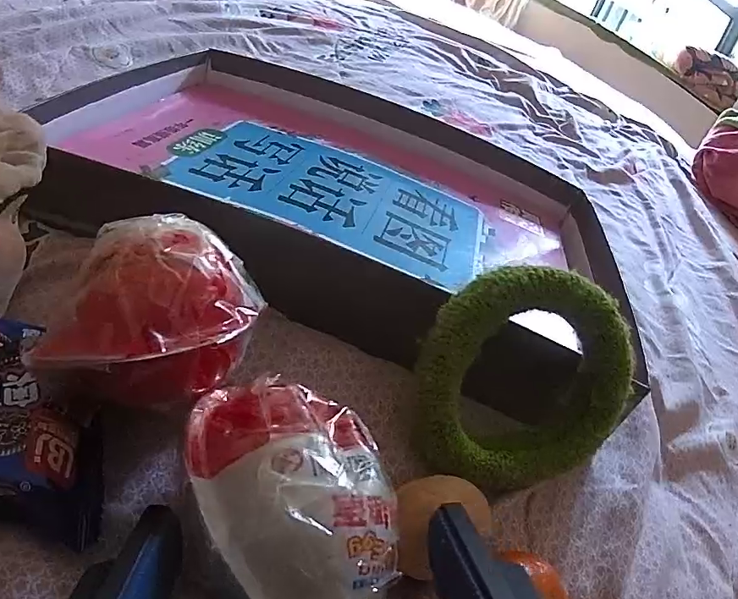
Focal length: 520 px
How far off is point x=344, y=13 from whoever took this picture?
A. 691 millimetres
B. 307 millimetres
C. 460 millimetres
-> A.
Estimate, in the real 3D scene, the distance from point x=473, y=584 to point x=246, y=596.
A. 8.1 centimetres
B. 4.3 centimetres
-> B.
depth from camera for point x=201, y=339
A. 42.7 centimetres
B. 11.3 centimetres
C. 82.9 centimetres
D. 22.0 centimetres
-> B.
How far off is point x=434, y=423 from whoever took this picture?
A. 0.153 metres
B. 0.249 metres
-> A.
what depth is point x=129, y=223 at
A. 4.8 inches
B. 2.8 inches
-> A.
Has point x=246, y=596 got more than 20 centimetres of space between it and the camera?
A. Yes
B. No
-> B.
